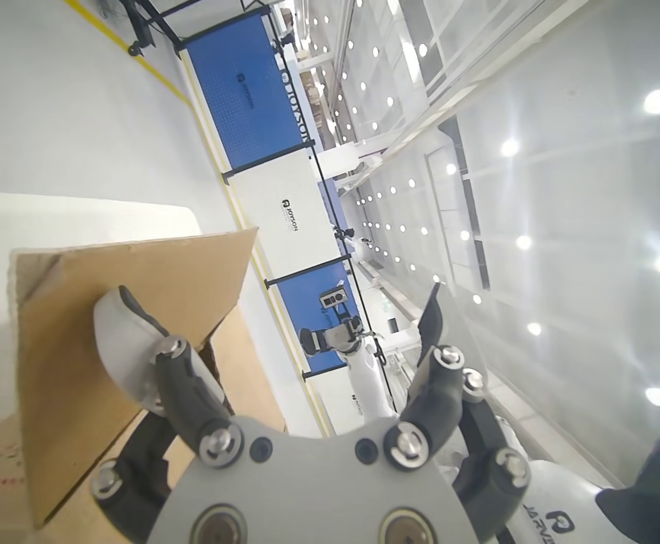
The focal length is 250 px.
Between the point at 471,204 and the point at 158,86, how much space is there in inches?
209.71

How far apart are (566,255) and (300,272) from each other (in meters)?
4.07

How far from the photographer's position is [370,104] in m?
5.92

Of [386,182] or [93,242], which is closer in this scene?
[93,242]

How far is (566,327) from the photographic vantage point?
3.78 meters

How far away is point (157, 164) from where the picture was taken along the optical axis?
165.6cm

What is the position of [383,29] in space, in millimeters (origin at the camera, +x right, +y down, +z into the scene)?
(1356, -4891, 4565)

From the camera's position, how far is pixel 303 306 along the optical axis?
331.0cm

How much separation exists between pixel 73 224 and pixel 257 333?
237.8 cm

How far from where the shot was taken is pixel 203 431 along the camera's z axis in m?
0.06

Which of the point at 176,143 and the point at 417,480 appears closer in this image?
the point at 417,480

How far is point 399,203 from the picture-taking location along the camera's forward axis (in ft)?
22.43

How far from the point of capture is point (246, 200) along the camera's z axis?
117.71 inches

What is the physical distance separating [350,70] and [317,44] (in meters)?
0.99

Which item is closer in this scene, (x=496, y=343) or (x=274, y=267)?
(x=274, y=267)

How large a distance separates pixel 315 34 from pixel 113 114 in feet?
17.15

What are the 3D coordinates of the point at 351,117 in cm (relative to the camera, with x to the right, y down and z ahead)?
(92.7, -401.7, 612.5)

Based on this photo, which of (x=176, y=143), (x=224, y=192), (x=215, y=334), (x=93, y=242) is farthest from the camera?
(x=224, y=192)

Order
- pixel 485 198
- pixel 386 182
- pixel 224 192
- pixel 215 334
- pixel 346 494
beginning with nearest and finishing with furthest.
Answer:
1. pixel 346 494
2. pixel 215 334
3. pixel 224 192
4. pixel 485 198
5. pixel 386 182

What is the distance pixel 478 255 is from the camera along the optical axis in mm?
5082

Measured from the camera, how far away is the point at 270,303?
3319mm

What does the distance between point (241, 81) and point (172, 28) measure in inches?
32.87

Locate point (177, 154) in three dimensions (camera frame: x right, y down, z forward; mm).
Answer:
(-1131, -1000, 1974)
